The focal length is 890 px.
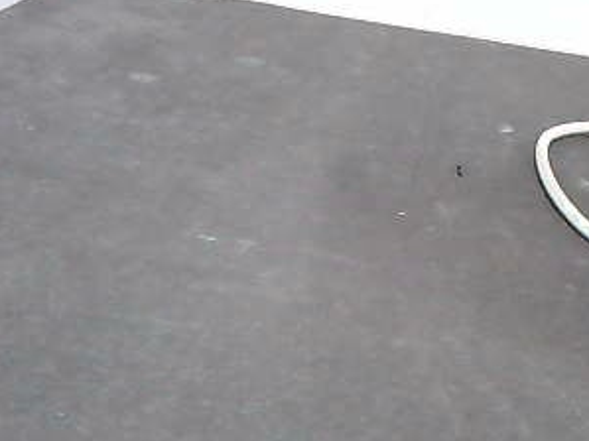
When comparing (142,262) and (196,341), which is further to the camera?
(142,262)

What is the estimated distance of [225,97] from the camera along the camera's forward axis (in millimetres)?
580

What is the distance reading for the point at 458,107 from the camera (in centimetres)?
60.3

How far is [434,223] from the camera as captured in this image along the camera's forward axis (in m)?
0.45

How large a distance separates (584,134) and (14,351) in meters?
0.39

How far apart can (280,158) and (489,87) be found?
0.21 metres

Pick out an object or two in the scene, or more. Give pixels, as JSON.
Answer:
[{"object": "white power cord", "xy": [564, 207]}]

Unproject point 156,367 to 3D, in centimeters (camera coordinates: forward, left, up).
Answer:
(33.5, 5.1, -5.4)

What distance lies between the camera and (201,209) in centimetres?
44.7

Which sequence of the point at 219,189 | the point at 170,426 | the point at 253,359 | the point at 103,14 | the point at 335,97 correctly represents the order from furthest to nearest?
1. the point at 103,14
2. the point at 335,97
3. the point at 219,189
4. the point at 253,359
5. the point at 170,426

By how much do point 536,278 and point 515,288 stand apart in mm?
17

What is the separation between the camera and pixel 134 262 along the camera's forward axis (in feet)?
1.31

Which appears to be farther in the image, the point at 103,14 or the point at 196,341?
the point at 103,14

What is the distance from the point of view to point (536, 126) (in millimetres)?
583

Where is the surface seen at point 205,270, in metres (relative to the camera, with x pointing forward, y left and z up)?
(0.397, 0.038, -0.022)

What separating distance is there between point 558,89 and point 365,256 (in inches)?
12.00

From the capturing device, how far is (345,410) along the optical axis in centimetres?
32.0

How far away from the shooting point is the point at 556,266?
0.42 metres
